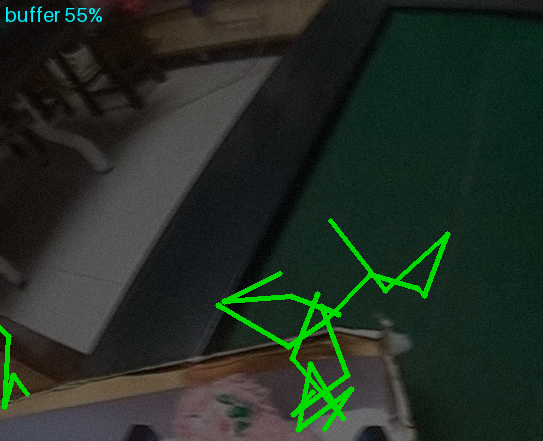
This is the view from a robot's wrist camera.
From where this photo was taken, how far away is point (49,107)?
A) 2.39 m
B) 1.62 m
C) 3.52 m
A) 2.39 m
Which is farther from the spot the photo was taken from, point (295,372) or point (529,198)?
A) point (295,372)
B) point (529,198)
B) point (529,198)
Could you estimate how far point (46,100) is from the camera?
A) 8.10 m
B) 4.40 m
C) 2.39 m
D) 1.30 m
C) 2.39 m
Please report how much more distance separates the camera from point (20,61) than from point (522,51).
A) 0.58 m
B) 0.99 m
B) 0.99 m
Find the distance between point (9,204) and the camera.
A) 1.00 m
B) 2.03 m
B) 2.03 m
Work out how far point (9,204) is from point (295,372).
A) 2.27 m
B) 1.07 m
A) 2.27 m
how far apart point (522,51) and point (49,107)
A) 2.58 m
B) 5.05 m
A) 2.58 m
